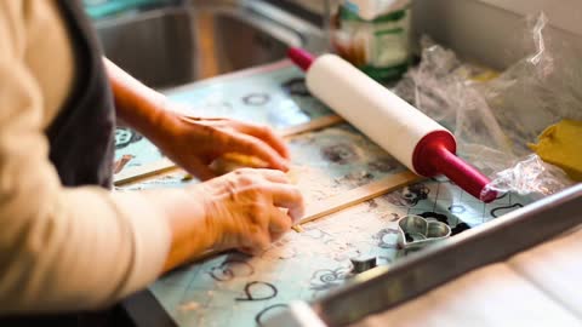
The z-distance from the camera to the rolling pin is 1.50m.
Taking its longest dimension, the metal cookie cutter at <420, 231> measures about 0.06m.
